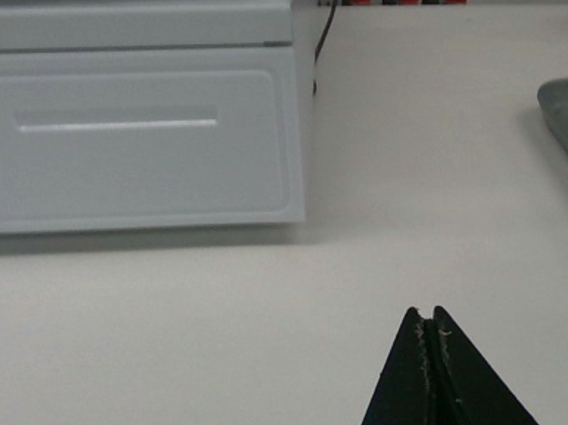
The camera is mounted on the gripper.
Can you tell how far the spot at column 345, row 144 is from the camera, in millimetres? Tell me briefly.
The depth of the spot at column 345, row 144 is 372 millimetres.
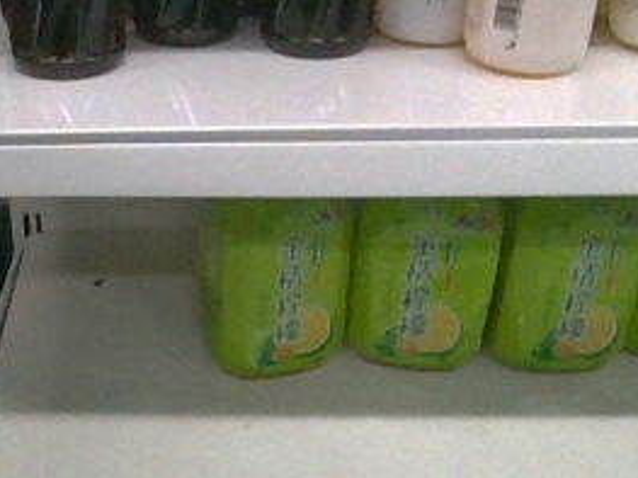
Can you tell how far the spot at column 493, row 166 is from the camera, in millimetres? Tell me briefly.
The depth of the spot at column 493, row 166 is 498 millimetres.
